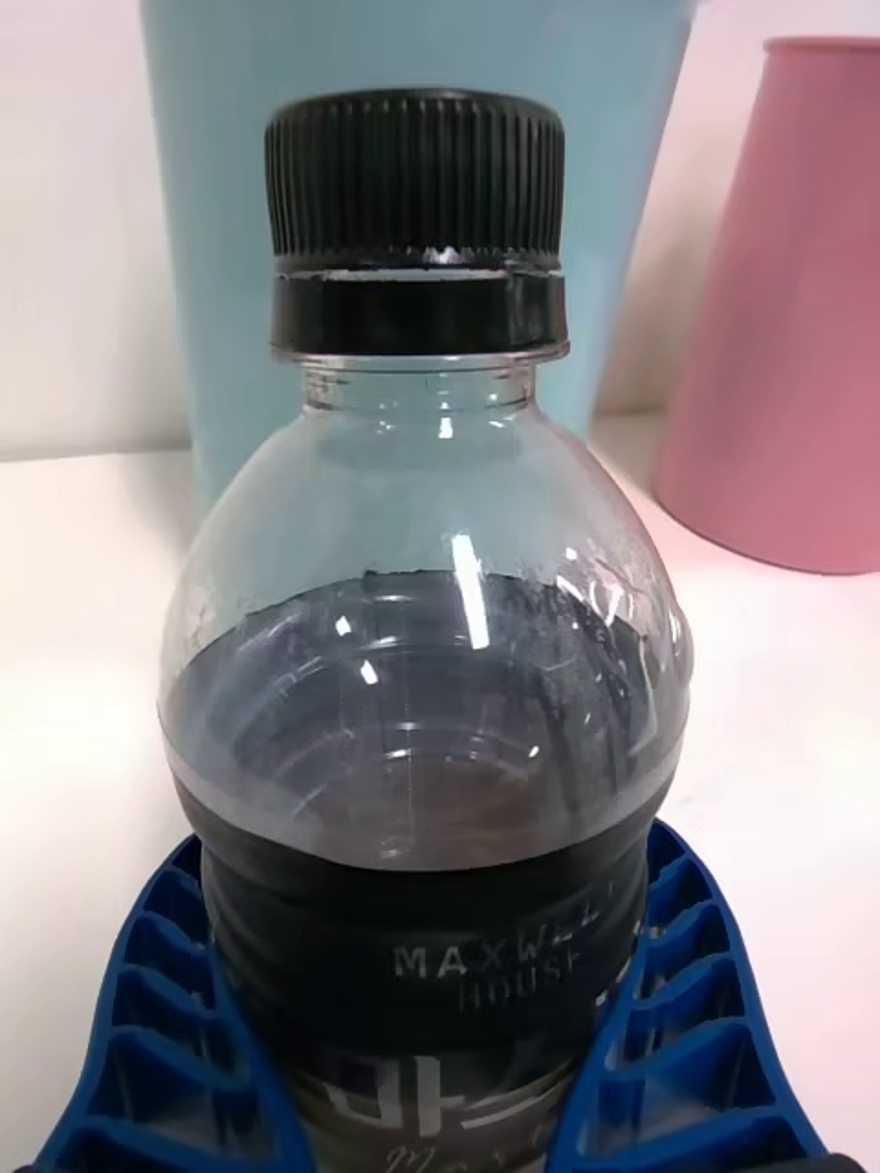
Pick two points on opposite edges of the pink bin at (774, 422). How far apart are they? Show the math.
True size ≈ 23.1 cm
Opposite edges: (767, 61), (767, 559)
Size in pixels = 559 - 61 = 498 px
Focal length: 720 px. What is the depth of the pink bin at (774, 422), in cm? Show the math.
Depth = focal length × true size / size in pixels = 720 × 23.1 / 498 = 33.4 cm
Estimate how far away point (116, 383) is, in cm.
39.0
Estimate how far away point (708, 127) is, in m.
0.43
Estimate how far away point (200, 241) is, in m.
0.20
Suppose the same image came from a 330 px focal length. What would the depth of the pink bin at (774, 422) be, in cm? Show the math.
Depth = focal length × true size / size in pixels = 330 × 23.1 / 498 = 15.3 cm
